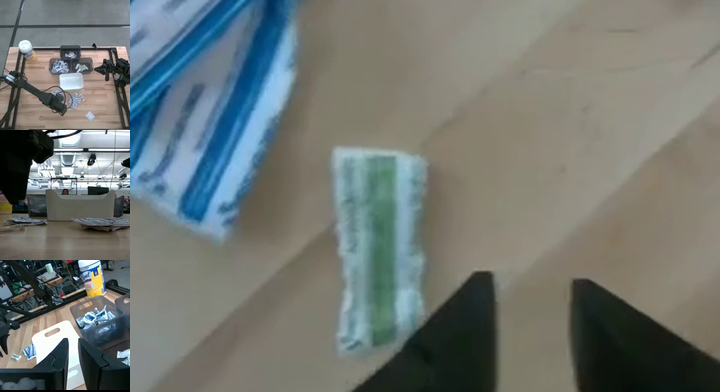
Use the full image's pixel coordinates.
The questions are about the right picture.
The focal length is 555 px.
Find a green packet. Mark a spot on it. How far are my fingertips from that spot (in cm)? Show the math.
Where the fingertips would meet: at (540, 301), depth ≈ 11.0 cm
Green packet: at (376, 244), depth ≈ 14.1 cm
Forward = object depth - fingertip depth = 14.1 - 11.0 = 3.1 cm
Right of the fingertips ≈ -3.9 cm
Down from the fingertips ≈ -0.9 cm
Total distance = sqrt(forward^2 + right^2 + down^2) = sqrt(3.1^2 + (-3.9)^2 + (-0.9)^2) = 5.1 cm
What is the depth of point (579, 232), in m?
0.155
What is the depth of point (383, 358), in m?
0.151
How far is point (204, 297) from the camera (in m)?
0.135
